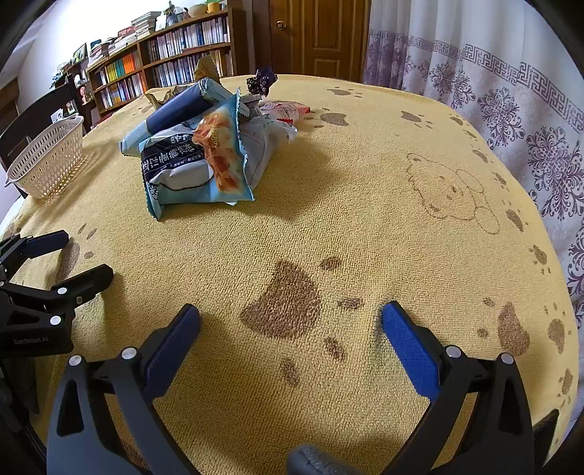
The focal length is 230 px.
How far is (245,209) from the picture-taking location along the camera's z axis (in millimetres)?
158

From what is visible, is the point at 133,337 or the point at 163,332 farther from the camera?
the point at 133,337

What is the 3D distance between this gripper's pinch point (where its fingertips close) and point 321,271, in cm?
2.5

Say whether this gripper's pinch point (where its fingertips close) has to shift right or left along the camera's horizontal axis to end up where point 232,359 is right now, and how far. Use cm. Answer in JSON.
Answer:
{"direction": "left", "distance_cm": 3.0}

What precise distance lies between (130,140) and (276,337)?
19.8 centimetres

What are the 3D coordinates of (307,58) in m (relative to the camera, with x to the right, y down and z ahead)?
(0.118, -1.271, 1.188)

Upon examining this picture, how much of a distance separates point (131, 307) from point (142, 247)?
48mm

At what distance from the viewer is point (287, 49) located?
115.0cm

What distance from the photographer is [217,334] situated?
10.6 centimetres

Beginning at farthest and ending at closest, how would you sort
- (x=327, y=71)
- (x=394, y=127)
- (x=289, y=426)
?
(x=327, y=71), (x=394, y=127), (x=289, y=426)

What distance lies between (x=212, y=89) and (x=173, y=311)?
15.0cm

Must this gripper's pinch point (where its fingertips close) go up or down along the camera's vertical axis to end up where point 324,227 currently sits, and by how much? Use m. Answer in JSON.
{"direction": "up", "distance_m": 0.045}

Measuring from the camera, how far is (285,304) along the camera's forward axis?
0.381ft

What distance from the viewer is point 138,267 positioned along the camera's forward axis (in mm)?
130

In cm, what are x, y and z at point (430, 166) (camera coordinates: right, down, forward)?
(14.7, -7.7, 19.4)

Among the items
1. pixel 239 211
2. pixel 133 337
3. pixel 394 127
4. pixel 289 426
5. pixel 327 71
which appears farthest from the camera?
pixel 327 71

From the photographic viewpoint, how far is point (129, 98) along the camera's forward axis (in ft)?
4.38

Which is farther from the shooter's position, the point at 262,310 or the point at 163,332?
the point at 262,310

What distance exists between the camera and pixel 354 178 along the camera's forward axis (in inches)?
6.99

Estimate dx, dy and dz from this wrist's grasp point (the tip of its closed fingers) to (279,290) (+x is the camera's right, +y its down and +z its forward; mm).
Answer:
(-7, -9, -8)

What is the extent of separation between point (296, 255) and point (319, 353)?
59mm

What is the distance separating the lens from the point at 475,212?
15.6 centimetres

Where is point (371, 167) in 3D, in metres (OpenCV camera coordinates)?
(0.073, -0.066, 0.187)

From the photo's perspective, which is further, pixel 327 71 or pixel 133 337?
pixel 327 71

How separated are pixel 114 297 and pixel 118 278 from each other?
0.048ft

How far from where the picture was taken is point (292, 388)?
8.9cm

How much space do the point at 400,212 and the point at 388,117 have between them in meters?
0.20
